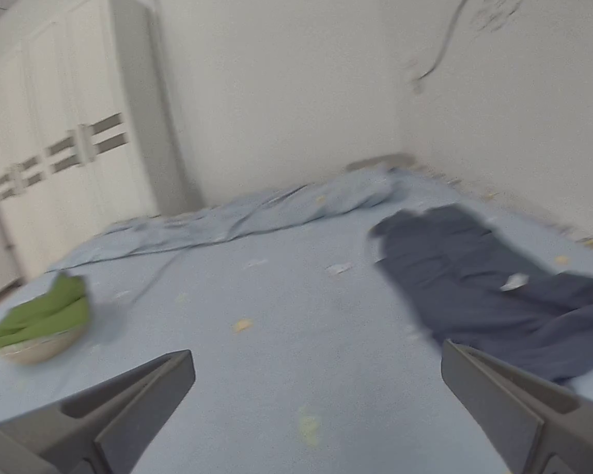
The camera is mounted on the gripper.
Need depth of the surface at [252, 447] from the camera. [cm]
About 25.3 centimeters.

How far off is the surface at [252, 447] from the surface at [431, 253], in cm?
About 47.0 centimeters.

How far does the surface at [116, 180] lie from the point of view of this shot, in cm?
About 143.6 centimeters.

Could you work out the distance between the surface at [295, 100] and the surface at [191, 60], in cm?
About 81.6 centimeters.

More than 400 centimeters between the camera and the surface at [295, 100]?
No.

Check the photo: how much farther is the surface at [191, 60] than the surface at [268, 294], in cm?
About 107.5 centimeters.

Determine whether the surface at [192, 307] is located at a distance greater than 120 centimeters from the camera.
No.

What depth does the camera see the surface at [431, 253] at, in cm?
About 52.0 centimeters.

